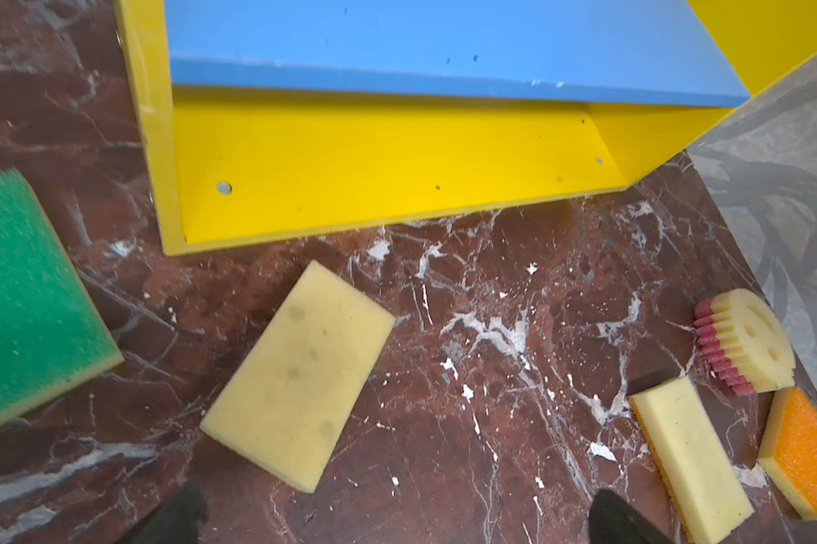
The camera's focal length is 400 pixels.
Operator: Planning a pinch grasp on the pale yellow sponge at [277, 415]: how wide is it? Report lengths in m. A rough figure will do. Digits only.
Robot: 0.07
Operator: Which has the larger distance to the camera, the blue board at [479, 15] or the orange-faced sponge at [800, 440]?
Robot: orange-faced sponge
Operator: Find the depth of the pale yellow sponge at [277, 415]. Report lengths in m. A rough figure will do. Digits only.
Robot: 0.23
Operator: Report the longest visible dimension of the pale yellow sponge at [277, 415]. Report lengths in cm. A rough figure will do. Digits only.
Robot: 11
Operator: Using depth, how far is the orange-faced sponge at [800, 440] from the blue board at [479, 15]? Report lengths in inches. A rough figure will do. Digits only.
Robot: 20
